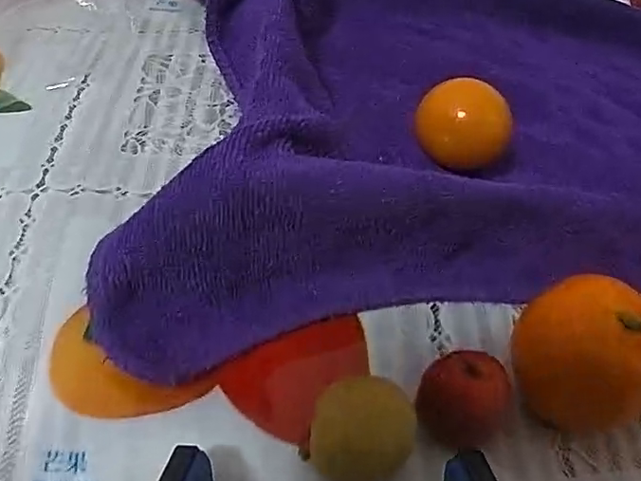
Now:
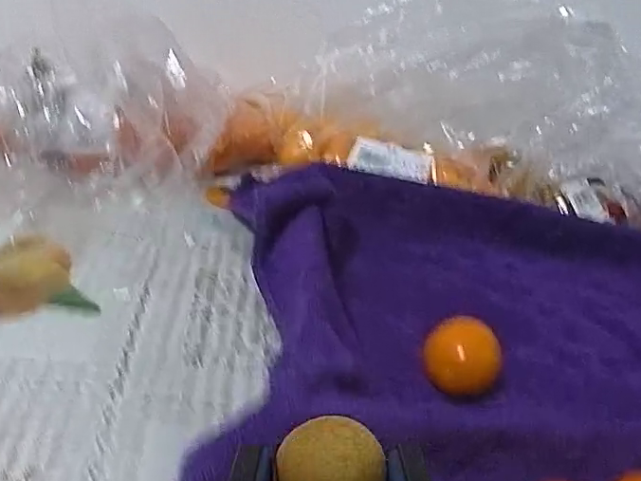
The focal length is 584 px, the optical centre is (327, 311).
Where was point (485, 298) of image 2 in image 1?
[489, 71]
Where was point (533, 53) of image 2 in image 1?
out of view
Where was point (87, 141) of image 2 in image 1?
out of view
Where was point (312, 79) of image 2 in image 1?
out of view
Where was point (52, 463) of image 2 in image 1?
out of view
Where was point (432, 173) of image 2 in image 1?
out of view
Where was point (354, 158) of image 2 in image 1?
out of view
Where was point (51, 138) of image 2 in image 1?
out of view
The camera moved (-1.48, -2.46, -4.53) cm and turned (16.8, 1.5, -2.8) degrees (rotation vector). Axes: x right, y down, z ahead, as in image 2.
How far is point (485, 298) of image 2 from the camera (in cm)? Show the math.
In image 1: (489, 71)
Lens distortion: too large to triangulate
Depth ≈ 32.5 cm
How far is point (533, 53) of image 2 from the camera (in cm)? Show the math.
In image 1: out of view, so can't triangulate
Depth ≈ 43.7 cm
